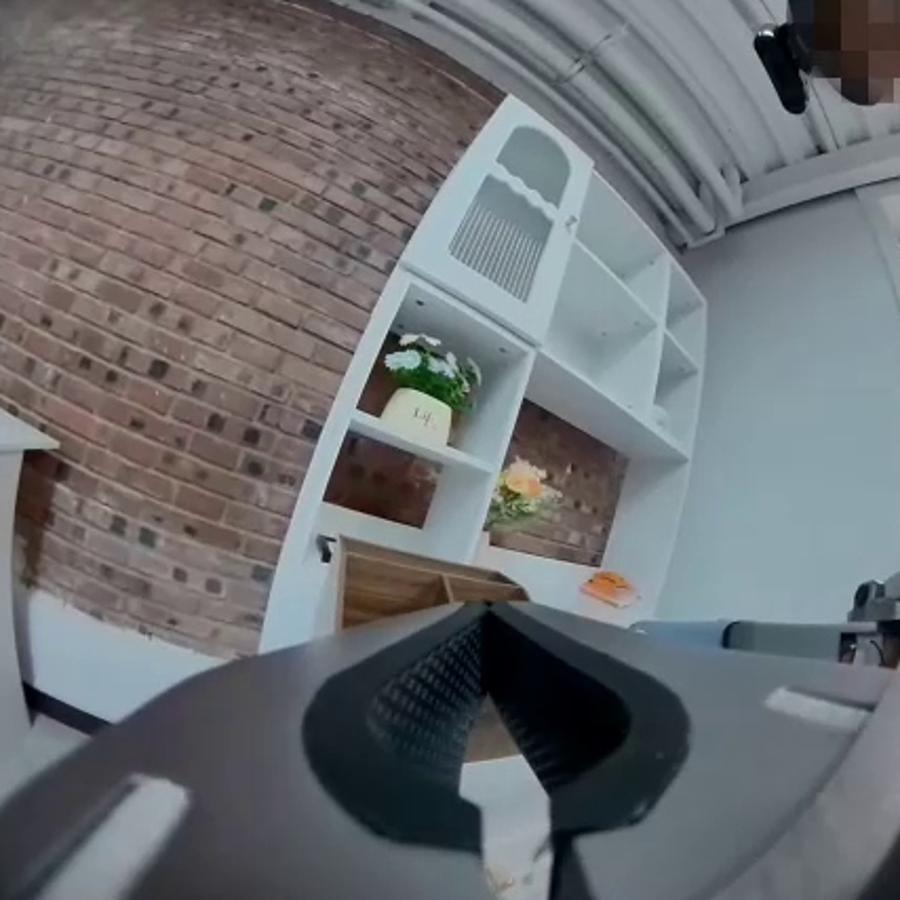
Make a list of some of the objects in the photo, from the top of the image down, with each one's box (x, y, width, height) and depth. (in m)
white shelf cabinet: [261, 99, 445, 552], 0.584 m
white flower pot: [381, 388, 72, 57], 0.528 m
yellow flower bouquet: [487, 459, 74, 70], 0.625 m
wooden storage box: [337, 537, 192, 93], 0.260 m
orange snack packet: [582, 571, 57, 38], 0.892 m

